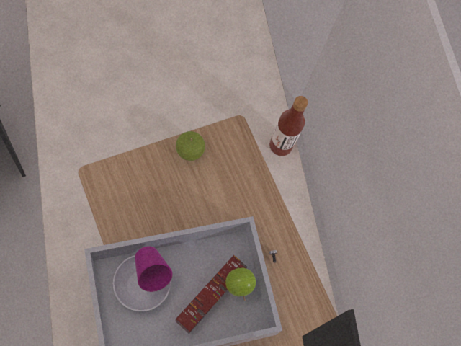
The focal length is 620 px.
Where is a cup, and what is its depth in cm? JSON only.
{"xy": [154, 273], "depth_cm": 135.3}
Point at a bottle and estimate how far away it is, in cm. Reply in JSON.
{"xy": [289, 127], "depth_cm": 141.9}
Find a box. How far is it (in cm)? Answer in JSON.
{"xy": [207, 296], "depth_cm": 136.1}
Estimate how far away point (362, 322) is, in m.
2.191
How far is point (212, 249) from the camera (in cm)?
143.9
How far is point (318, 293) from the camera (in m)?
1.433
